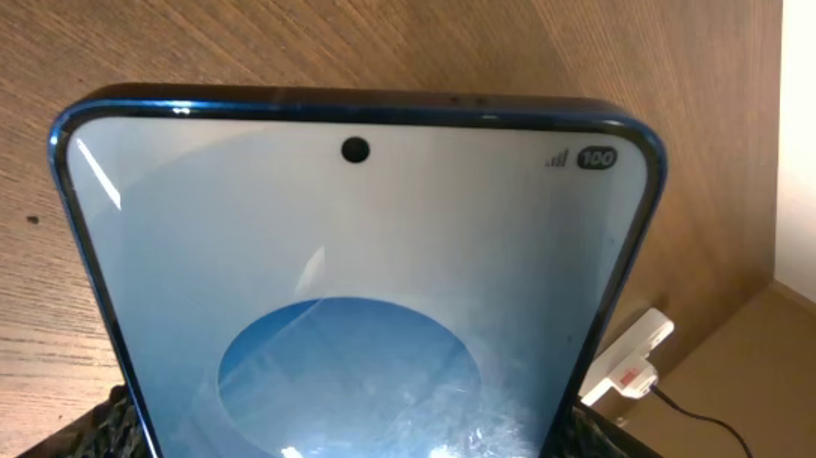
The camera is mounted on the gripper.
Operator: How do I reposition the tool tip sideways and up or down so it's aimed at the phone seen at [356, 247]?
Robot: Slide 0.1 cm to the right and 4.2 cm up.
